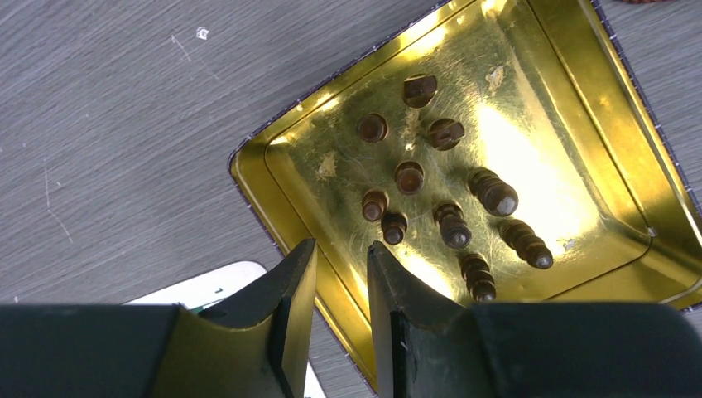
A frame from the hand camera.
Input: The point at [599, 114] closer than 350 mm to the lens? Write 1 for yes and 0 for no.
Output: 1
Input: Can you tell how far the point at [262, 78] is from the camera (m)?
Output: 0.215 m
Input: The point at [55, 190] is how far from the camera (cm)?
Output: 25.5 cm
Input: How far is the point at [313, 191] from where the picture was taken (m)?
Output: 0.222 m
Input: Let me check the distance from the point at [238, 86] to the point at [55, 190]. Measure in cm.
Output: 16.0 cm
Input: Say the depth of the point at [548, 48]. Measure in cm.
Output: 18.5 cm
